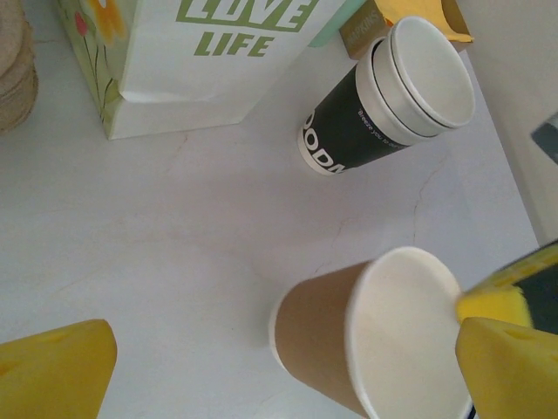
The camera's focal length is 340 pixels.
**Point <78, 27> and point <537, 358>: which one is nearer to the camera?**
point <537, 358>

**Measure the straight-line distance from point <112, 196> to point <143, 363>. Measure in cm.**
about 10.9cm

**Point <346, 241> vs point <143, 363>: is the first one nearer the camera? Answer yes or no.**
no

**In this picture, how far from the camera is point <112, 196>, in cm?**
about 22.8cm

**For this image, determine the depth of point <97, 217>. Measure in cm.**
about 22.0cm

